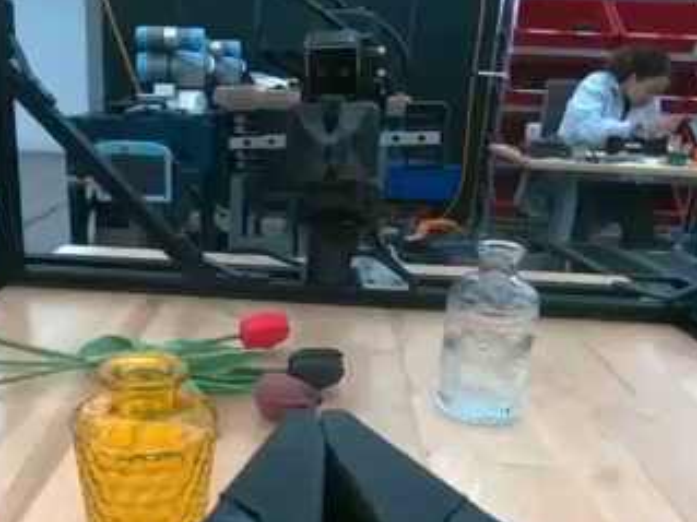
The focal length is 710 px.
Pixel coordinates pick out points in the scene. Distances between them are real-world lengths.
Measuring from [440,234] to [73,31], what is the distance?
3859 millimetres

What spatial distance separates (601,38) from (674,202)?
1117mm

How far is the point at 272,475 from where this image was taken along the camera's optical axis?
0.078 metres

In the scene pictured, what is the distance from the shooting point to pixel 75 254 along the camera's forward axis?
80.4cm

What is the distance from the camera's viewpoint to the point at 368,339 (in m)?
0.663

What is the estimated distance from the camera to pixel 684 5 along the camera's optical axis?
14.111 feet

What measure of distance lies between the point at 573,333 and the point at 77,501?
1.691 feet

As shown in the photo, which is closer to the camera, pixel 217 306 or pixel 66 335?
pixel 66 335

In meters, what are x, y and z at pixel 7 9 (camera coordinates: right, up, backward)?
(-0.338, 0.250, -0.678)

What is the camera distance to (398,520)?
70mm

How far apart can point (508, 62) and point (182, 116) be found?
228.6 cm

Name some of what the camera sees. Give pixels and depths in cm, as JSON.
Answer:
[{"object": "table", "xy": [427, 477], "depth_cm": 8.2}]

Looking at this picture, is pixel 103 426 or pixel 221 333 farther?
pixel 221 333

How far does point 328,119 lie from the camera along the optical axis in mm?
573

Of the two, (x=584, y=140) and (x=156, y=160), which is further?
(x=584, y=140)

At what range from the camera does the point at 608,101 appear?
136.32 inches

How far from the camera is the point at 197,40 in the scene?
2722mm

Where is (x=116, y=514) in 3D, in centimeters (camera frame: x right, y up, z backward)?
(-11.1, -12.1, -31.7)
